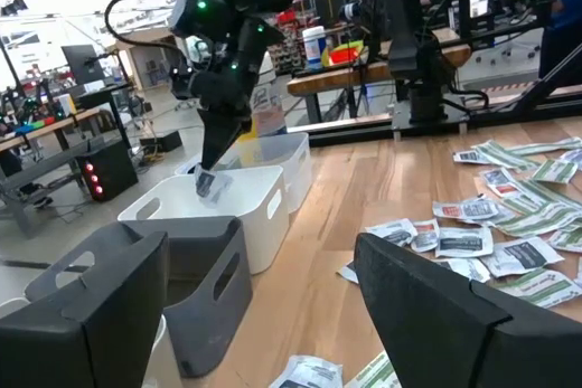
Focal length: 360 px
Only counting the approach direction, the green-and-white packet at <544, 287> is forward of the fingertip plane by 151 mm.
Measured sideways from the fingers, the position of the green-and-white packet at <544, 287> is 240 mm right.
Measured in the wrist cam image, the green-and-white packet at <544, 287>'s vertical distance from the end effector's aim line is 119 mm down.
